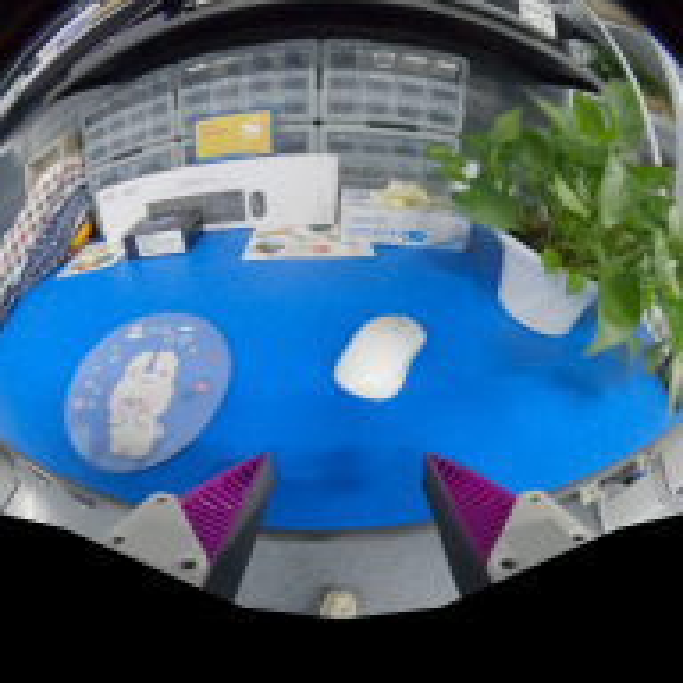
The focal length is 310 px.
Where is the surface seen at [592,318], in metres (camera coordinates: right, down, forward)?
(0.416, -0.036, 0.387)

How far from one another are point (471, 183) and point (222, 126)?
41.7 cm

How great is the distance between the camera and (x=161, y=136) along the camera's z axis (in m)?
0.450

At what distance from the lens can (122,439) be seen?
0.220 m

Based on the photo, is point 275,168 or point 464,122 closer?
point 275,168

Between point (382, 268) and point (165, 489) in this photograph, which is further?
point (382, 268)

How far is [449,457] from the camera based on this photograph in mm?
233

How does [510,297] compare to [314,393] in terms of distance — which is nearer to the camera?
[314,393]

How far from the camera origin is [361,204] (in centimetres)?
47.2

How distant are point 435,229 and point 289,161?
0.276 m

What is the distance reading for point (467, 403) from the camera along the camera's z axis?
27.3 cm

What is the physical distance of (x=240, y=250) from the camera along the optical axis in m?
0.486

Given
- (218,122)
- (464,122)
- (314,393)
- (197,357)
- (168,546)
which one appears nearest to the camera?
(168,546)

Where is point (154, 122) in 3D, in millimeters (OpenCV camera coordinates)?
(-387, -449, 424)

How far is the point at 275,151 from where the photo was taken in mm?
466

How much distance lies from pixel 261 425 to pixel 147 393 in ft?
0.416

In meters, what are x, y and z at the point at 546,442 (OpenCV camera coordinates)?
(0.193, 0.097, 0.235)

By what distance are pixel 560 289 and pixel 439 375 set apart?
18.1 centimetres

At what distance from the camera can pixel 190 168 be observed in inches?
18.03

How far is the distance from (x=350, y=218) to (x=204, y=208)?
0.934 feet

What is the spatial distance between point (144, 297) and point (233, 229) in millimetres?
237

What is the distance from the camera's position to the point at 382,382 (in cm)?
27.2

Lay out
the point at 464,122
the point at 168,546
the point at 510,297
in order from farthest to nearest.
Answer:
the point at 464,122 > the point at 510,297 > the point at 168,546
